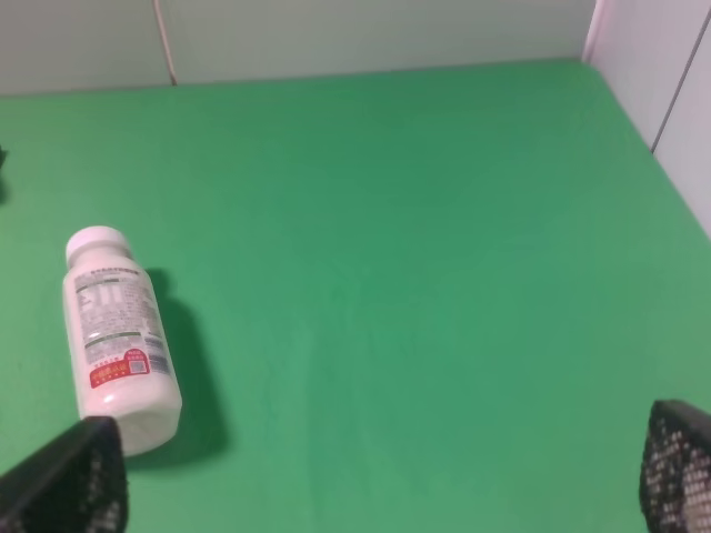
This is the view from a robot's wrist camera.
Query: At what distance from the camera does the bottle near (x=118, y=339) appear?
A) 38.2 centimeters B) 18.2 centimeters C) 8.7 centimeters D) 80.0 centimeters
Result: A) 38.2 centimeters
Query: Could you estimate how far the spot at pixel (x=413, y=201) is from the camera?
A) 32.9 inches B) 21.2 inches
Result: B) 21.2 inches
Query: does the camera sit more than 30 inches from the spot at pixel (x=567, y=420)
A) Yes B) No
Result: B) No
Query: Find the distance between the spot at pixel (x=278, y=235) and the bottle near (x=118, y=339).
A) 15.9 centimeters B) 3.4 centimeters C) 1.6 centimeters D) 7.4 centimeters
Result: A) 15.9 centimeters
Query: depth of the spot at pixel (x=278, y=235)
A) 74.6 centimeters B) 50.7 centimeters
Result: B) 50.7 centimeters
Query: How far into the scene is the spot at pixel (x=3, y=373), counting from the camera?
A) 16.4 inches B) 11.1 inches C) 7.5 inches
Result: A) 16.4 inches
